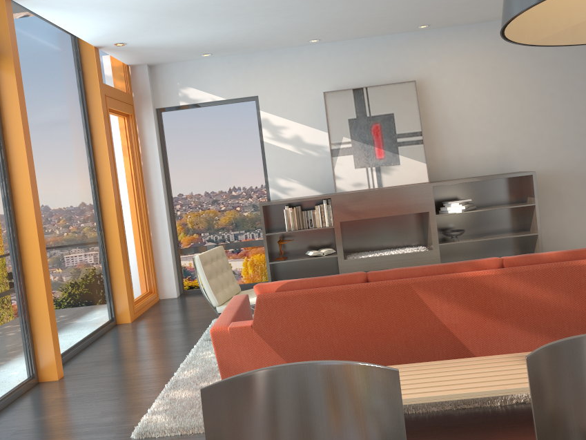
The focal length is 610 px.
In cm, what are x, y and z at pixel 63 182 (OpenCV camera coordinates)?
(-228, -38, 606)

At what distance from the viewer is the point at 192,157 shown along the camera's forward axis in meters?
8.36

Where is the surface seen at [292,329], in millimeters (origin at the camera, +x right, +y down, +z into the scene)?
(-4, 624, 3494)

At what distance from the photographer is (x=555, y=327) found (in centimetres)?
346

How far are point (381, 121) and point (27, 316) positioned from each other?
4.88 m

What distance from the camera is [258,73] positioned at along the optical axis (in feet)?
26.8

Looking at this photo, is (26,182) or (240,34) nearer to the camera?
(26,182)

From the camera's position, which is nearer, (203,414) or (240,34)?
(203,414)

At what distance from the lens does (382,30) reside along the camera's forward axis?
25.3 ft

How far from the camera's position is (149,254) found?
8111mm

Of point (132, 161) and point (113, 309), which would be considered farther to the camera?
point (132, 161)

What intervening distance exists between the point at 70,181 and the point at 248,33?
8.60 ft

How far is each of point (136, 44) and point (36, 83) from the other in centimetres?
156

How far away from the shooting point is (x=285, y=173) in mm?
8241

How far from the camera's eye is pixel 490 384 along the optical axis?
292cm

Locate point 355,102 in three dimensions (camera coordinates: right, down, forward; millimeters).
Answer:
(818, -1531, 7969)

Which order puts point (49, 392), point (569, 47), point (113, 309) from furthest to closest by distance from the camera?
point (569, 47)
point (113, 309)
point (49, 392)

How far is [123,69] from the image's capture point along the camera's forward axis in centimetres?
794

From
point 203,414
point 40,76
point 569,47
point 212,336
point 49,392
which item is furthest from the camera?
point 569,47

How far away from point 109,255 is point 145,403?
3035 millimetres

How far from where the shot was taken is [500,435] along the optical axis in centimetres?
317

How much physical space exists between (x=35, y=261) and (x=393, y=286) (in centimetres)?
310

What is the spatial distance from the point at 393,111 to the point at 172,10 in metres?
3.29
